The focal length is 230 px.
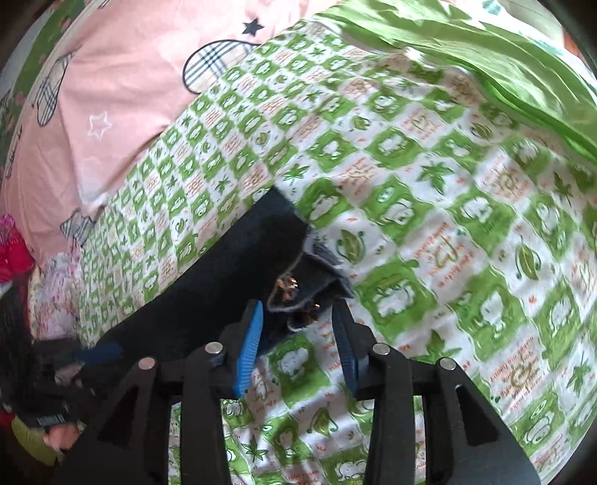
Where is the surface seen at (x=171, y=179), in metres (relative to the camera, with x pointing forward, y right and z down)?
(0.342, -0.214, -0.114)

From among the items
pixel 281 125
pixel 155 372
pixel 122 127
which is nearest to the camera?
pixel 155 372

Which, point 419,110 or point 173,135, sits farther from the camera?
point 173,135

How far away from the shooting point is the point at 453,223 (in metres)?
0.126

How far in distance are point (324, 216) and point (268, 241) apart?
0.057 m

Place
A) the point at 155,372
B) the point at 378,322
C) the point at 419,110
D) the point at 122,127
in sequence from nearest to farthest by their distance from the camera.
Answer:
1. the point at 155,372
2. the point at 378,322
3. the point at 419,110
4. the point at 122,127

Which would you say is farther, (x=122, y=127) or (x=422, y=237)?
(x=122, y=127)

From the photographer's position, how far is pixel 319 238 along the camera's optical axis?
0.178 metres

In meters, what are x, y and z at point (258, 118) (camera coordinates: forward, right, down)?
(0.286, -0.053, -0.180)

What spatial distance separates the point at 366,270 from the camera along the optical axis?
148 mm

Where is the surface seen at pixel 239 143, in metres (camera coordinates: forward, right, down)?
(0.294, -0.079, -0.143)

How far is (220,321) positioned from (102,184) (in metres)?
0.491

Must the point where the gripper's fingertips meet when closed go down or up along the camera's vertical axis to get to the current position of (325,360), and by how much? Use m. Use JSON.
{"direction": "down", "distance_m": 0.039}

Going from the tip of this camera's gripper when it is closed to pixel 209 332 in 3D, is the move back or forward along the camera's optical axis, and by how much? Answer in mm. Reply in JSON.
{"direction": "forward", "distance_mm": 22}

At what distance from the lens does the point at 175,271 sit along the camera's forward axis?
0.265m

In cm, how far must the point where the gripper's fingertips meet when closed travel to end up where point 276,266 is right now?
2.9

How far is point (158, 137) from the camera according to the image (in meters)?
0.373

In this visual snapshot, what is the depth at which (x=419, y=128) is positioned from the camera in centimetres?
16.7

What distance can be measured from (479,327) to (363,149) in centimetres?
17.0

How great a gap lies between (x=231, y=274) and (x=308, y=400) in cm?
10.4

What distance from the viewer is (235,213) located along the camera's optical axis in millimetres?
234

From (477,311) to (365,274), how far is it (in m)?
0.079

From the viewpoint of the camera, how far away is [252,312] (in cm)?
9.3

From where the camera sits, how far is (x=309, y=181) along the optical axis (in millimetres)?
203

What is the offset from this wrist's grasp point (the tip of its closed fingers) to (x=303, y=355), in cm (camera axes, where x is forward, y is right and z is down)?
(1.8, 0.4, 4.0)

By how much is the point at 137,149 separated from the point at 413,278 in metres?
0.530
